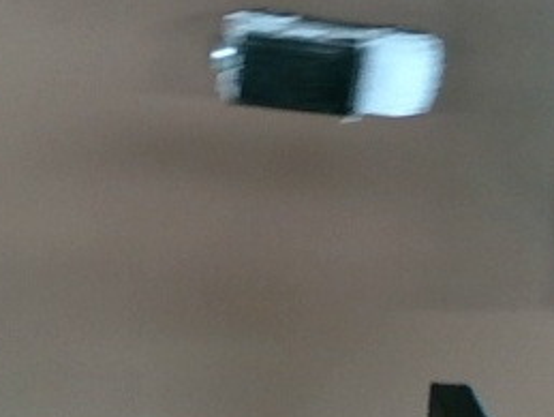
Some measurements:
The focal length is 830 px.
1. point [373, 148] further from lens than the white jeep toy @ [328, 67]
Yes.
2. I'd like the distance from the camera to point [456, 227].
About 0.562 m.
3. If you measured from the camera, would point [339, 413] or point [366, 24] be closer?
Point [366, 24].
4. Depth to point [279, 152], please.
About 0.536 m.
